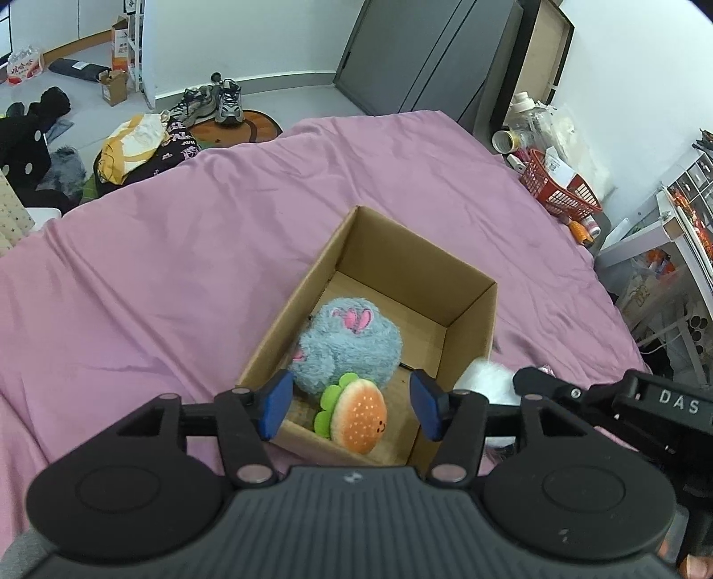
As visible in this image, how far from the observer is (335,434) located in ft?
0.677

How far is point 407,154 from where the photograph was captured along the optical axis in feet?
1.615

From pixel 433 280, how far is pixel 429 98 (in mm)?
1166

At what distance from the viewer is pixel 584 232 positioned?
59.5cm

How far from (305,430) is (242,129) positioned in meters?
1.183

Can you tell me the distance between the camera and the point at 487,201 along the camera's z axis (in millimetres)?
504

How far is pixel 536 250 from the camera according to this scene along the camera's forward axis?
1.621 ft

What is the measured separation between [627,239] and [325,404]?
745mm

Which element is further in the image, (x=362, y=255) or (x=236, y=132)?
(x=236, y=132)

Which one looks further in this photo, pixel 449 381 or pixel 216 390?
pixel 449 381

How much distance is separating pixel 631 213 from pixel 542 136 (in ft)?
1.416

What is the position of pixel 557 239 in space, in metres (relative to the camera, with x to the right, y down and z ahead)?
(0.388, -0.109, 0.533)

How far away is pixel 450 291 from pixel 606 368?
364mm

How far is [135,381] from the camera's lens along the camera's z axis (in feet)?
0.782

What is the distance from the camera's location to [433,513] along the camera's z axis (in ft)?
0.158

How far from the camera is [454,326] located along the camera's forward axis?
335mm

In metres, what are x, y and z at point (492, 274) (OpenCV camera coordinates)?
(0.193, -0.032, 0.427)

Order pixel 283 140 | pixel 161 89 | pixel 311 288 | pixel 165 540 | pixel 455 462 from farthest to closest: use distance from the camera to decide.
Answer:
pixel 161 89 → pixel 283 140 → pixel 311 288 → pixel 455 462 → pixel 165 540

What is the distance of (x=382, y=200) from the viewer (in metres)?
0.430

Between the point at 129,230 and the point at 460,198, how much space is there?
0.455 metres

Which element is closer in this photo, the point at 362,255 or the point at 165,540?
the point at 165,540

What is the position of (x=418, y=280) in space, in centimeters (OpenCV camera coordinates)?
(6.5, -1.6, 32.3)

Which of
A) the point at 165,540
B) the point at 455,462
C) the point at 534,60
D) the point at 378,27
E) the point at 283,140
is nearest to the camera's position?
the point at 165,540
